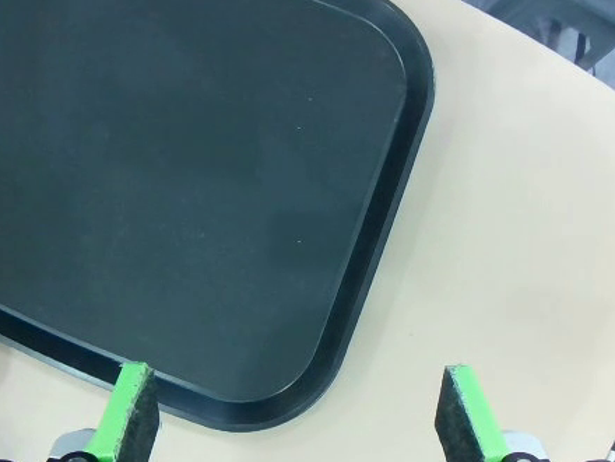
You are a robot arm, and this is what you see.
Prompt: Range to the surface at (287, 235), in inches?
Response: 11.2

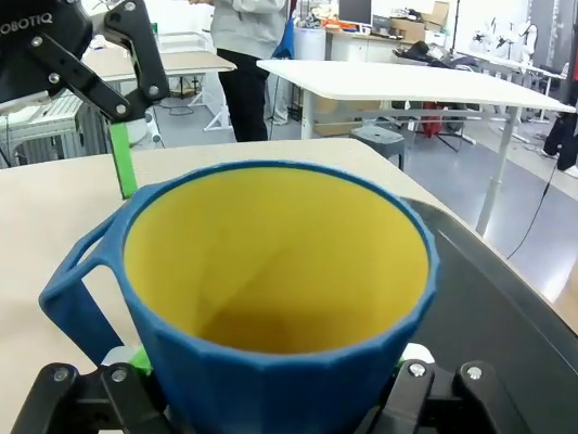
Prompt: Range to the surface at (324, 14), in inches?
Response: 146.8

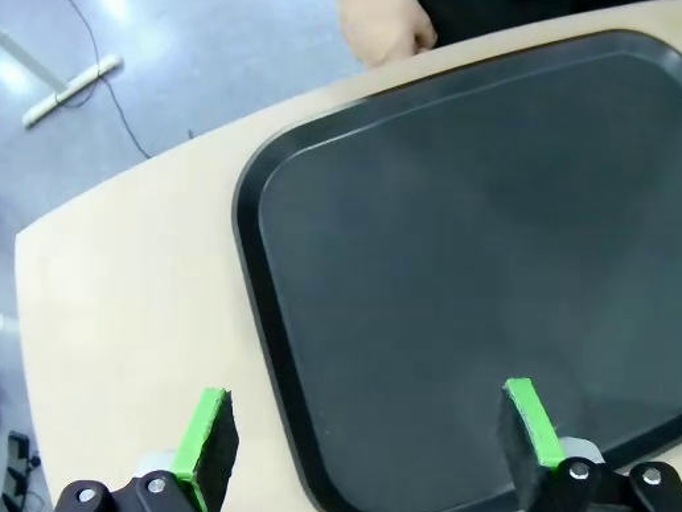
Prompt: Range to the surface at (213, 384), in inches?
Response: 11.2

